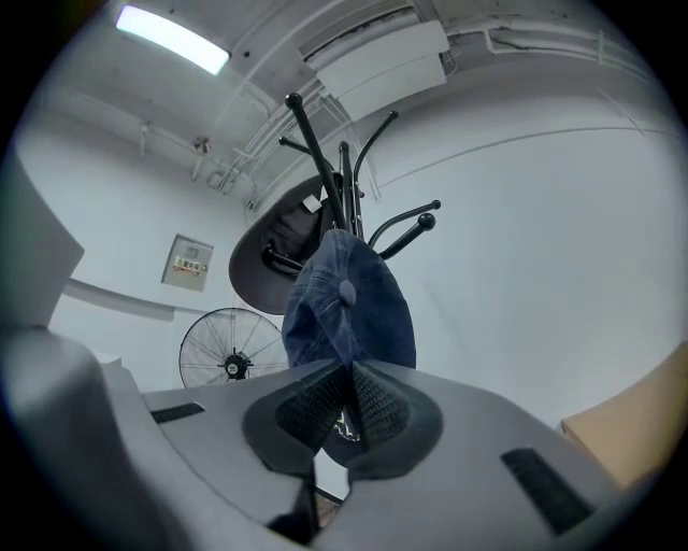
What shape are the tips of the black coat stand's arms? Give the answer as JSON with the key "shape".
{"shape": "round"}
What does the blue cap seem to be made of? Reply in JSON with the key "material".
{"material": "fabric, possibly denim"}
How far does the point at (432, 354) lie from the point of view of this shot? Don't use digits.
sixty-three centimetres
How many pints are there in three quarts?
Six pints
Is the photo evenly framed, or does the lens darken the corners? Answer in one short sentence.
The wide fisheye lens leaves the corners of the photo black.
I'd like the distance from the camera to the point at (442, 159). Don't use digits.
eighty-two centimetres
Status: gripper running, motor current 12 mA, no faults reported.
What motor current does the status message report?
12 mA
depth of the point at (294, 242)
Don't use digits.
thirty centimetres
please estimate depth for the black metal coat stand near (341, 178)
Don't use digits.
thirty-three centimetres
